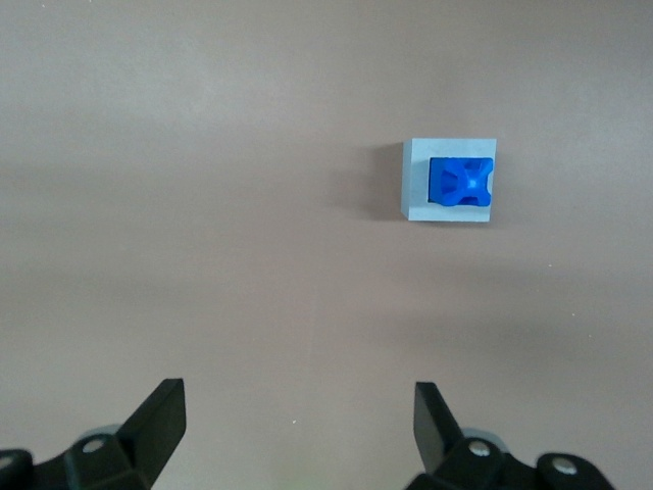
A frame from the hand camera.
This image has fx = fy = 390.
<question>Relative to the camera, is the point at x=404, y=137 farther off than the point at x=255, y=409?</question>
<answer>No</answer>
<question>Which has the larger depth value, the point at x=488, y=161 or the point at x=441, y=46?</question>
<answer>point at x=441, y=46</answer>
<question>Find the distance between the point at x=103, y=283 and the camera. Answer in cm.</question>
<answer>55.9</answer>
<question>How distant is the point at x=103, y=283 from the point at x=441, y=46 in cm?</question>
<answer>55.4</answer>
